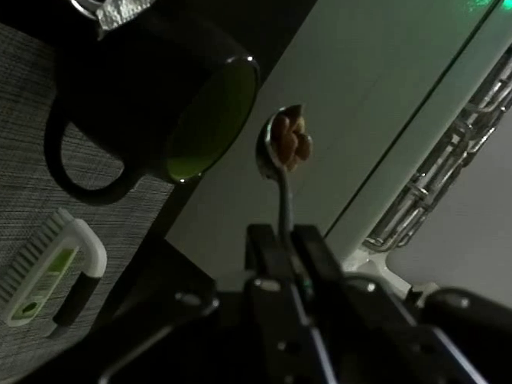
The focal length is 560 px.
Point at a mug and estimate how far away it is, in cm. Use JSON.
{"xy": [159, 84], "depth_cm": 29.7}
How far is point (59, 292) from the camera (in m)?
0.543
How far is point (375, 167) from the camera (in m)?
0.677
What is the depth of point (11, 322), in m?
0.453
